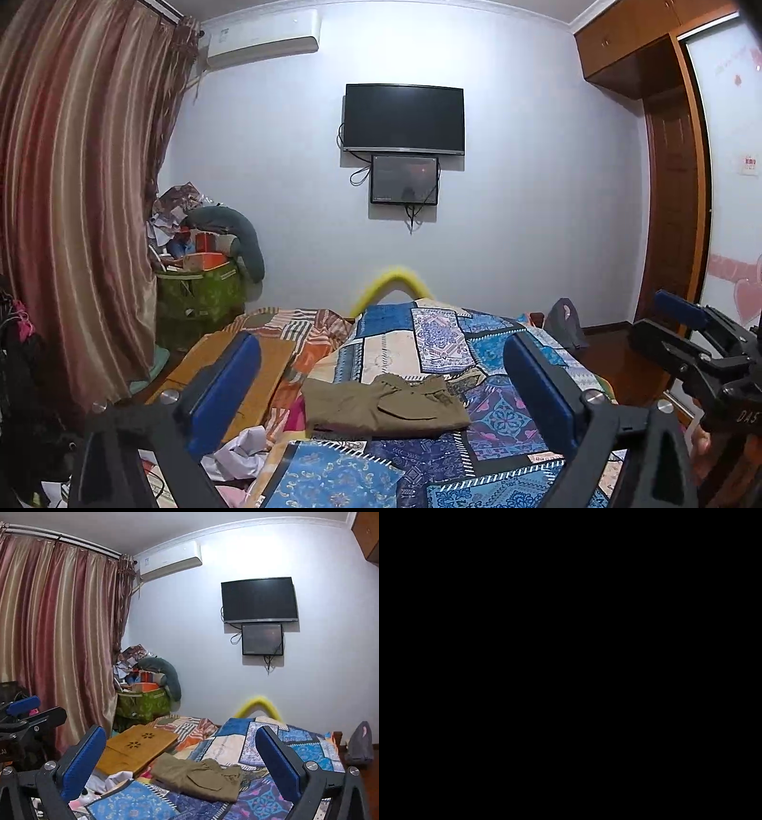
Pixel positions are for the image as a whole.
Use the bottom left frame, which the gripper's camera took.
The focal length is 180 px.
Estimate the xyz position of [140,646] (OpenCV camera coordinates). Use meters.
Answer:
(-0.641, -0.269, 2.277)

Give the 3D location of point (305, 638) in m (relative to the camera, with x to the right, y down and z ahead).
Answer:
(1.093, -0.275, 1.405)

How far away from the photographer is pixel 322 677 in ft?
4.391

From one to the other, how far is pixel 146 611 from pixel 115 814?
7.422ft

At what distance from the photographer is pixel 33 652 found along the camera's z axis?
3.865ft

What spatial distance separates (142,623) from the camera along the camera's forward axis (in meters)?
2.282

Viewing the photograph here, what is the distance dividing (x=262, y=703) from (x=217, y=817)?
144.3cm

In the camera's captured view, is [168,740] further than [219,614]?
No

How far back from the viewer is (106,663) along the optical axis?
1.872 m

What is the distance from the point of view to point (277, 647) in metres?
1.479

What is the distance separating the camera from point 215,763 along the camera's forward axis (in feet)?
1.960

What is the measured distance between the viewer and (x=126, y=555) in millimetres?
2111

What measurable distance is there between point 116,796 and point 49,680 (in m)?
1.415

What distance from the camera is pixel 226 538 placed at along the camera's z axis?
1.660m

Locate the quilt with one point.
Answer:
(133, 819)

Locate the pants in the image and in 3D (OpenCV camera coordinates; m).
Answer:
(199,778), at (0.038, 0.359, 0.488)

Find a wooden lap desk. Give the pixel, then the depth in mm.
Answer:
[133,746], 866 mm

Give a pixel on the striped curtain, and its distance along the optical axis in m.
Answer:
[41, 631], 1.242 m

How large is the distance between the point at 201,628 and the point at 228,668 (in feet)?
1.718

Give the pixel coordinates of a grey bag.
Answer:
(361, 744)

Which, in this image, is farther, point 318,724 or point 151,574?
point 151,574
